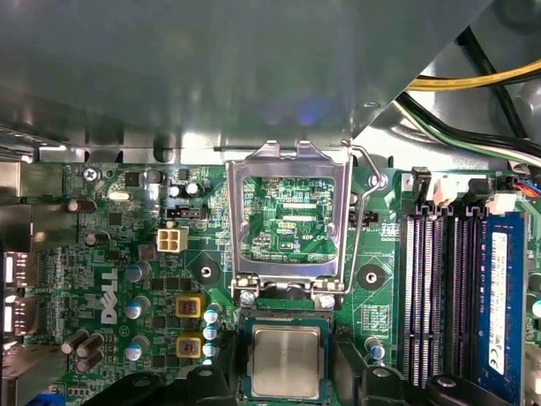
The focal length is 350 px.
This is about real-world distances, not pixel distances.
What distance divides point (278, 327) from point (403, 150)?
3.93 inches

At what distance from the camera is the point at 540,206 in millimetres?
154

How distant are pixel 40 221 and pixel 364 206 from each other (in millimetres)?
137

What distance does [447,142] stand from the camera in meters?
0.149

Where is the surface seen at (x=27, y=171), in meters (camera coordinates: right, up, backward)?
(-0.101, 0.013, -0.142)

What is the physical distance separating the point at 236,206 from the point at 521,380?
0.397ft

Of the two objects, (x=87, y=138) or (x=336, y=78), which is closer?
(x=336, y=78)

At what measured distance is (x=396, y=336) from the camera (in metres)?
0.156

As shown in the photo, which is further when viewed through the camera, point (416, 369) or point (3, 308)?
point (416, 369)

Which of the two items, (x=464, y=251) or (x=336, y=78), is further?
(x=464, y=251)

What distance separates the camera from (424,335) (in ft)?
0.501

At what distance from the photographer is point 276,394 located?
15.3 centimetres

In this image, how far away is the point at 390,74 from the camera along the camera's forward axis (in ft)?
0.229

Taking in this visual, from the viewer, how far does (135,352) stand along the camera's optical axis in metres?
0.153

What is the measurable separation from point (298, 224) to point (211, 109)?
0.247 ft

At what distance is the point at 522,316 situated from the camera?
0.402ft

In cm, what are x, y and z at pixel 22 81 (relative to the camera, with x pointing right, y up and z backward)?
(-5.7, 2.8, -7.8)

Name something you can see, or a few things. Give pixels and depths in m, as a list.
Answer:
- cpu (286, 363): 0.153 m
- green motherboard (117, 257): 0.162 m
